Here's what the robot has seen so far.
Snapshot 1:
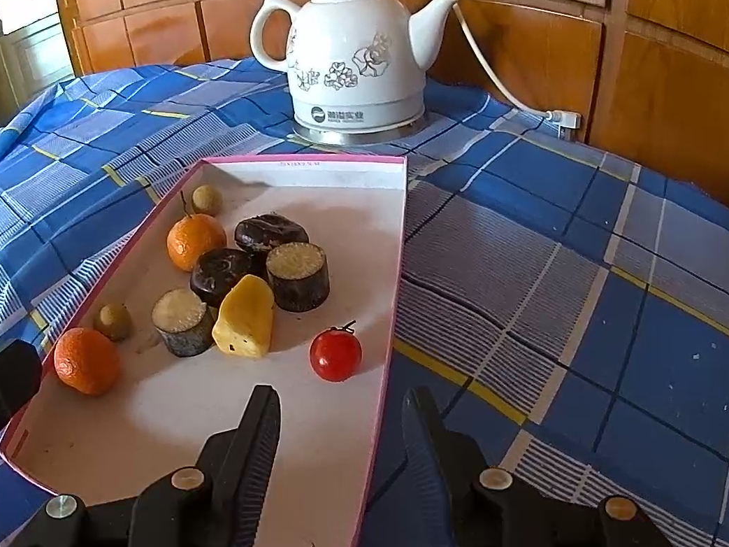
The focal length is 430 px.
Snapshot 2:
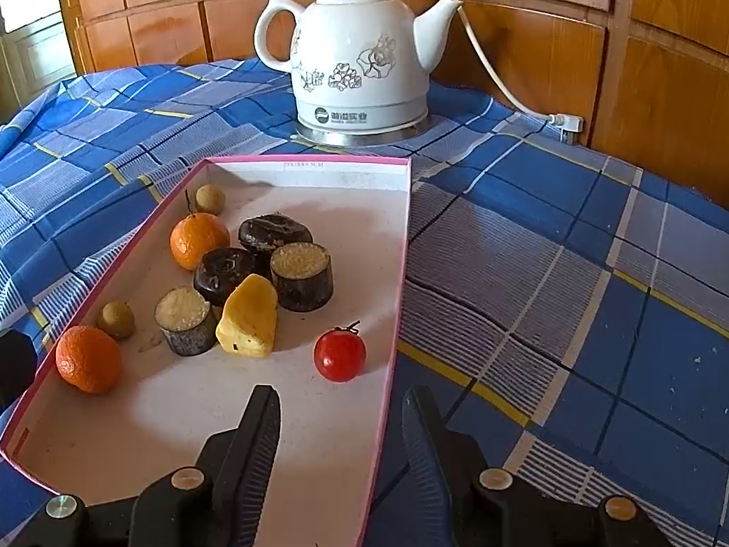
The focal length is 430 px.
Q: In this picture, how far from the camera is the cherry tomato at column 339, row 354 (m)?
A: 0.203 meters
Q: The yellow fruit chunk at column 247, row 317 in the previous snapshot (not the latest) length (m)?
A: 0.045 meters
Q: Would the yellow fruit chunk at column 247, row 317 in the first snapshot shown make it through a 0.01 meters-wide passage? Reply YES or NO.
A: NO
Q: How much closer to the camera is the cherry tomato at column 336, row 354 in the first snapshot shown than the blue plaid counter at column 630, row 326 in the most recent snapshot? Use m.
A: 0.034 meters
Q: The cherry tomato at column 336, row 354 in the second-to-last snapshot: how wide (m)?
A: 0.026 meters
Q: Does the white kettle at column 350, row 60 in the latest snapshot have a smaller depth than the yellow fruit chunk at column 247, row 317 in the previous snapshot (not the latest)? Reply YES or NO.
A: NO
